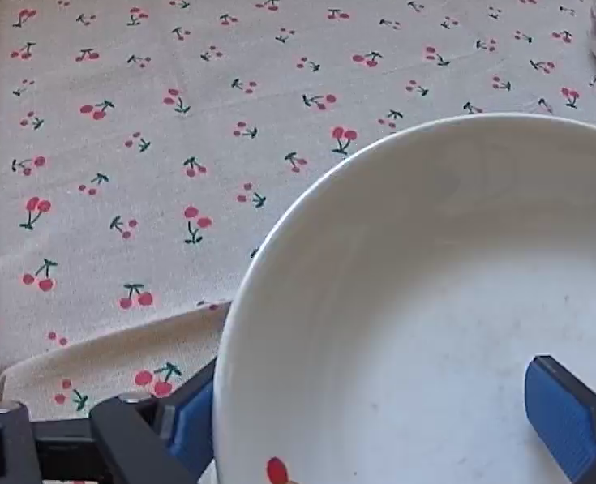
Q1. How far does the cherry-print tablecloth at 202,68 lie from the point of view of this shot?
Options: 11 cm | 18 cm | 31 cm
A1. 31 cm

Q2. how far away is the white plate at 478,295 from pixel 410,287
A rough figure will do.
A2. 2 cm

Q3. Which of pixel 399,244 or pixel 57,409 is the shorter distance from the camera?
Options: pixel 399,244 | pixel 57,409
A3. pixel 399,244

